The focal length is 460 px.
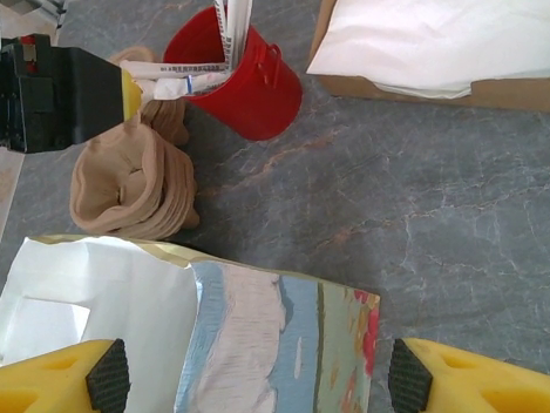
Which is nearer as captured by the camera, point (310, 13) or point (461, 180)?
point (461, 180)

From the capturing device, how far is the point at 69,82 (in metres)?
0.27

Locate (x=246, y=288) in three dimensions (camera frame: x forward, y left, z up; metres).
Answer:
(0.205, 0.013, -0.036)

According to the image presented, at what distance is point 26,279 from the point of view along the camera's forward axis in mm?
234

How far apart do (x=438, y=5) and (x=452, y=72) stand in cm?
7.2

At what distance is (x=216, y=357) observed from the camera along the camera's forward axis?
0.18 m

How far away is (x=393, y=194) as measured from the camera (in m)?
0.42

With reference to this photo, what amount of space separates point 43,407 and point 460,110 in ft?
1.35

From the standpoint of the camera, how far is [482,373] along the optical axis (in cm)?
7.5

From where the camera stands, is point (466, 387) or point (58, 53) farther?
point (58, 53)

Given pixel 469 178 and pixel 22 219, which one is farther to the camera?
pixel 22 219

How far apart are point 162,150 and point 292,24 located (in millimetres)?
217

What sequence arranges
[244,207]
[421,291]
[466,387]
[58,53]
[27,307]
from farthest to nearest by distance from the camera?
[244,207]
[421,291]
[58,53]
[27,307]
[466,387]

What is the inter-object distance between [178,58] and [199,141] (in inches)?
4.66

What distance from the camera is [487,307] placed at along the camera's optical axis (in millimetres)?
367

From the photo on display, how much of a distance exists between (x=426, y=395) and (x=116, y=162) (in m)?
0.45

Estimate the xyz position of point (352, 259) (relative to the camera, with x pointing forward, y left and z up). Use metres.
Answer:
(0.425, -0.070, -0.048)

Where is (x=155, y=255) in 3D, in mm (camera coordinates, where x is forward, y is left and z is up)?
(191, 50, -20)

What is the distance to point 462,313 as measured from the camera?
1.226 feet

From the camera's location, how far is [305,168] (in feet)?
1.53

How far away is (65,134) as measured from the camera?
10.87 inches

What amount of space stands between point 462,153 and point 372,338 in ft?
0.58

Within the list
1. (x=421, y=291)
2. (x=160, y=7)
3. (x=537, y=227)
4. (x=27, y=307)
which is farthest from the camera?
(x=160, y=7)
